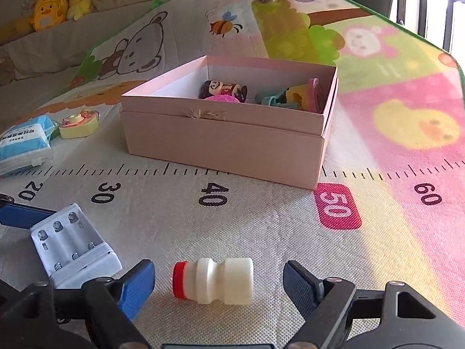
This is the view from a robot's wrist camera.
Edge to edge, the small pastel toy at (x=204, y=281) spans 2.2 cm.
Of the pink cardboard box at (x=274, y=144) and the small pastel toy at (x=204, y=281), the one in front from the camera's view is the small pastel toy.
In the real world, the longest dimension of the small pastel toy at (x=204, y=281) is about 4.3 cm.
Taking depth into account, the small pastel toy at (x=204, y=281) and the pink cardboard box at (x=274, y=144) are 12.8 cm apart.
